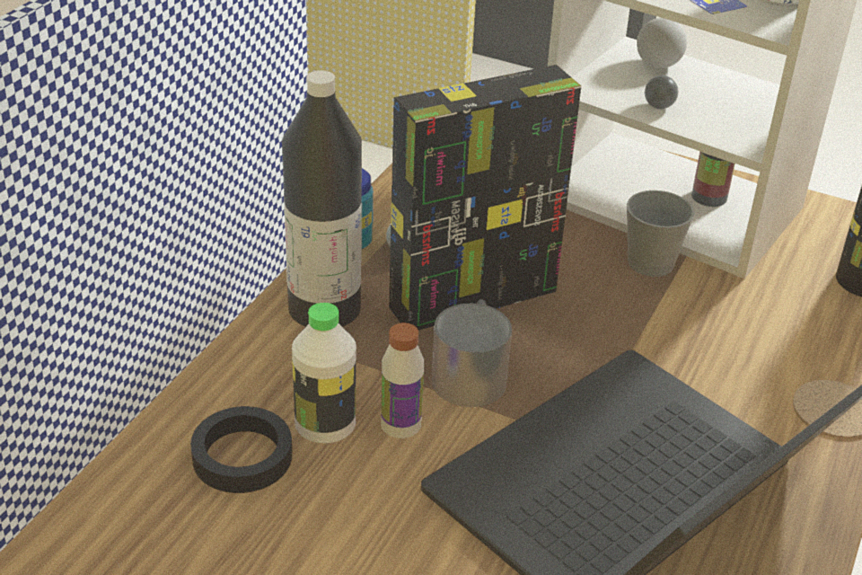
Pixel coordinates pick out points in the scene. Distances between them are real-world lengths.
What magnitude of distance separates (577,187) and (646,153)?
146mm

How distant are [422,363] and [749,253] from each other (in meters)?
0.507

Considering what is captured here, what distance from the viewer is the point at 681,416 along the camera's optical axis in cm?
137.5

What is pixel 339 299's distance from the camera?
4.819ft

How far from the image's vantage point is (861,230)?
5.055 ft

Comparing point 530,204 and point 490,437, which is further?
point 530,204

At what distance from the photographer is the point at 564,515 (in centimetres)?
125.4

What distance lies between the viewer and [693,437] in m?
1.349

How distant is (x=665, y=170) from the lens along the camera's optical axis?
1.783m

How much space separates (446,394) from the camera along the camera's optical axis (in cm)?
139.4

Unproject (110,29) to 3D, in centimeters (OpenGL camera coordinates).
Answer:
(-40.2, 32.4, -158.0)

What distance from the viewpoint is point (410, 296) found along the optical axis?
1.458m

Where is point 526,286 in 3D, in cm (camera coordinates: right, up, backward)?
(11.7, 0.2, -153.5)

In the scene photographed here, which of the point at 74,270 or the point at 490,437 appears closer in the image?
the point at 490,437

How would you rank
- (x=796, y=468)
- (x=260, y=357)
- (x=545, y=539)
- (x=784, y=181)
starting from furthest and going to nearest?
(x=784, y=181) → (x=260, y=357) → (x=796, y=468) → (x=545, y=539)

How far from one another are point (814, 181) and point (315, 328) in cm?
214.3

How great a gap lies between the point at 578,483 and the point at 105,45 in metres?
0.809
